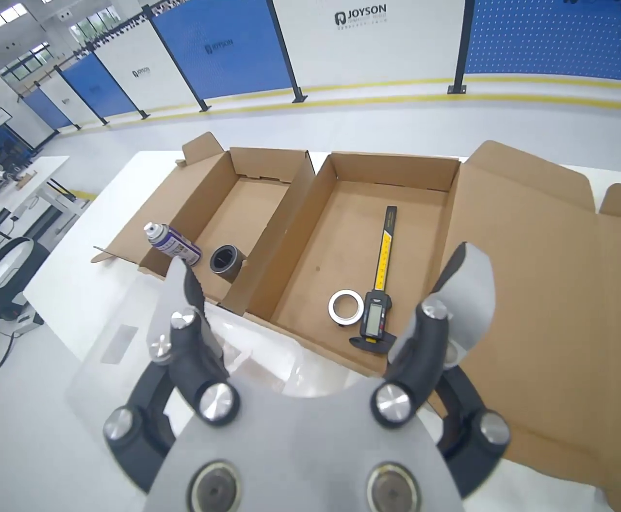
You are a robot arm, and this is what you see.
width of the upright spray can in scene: 4.6cm
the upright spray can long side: 11.3cm
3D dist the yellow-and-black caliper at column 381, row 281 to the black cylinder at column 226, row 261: 24.6cm
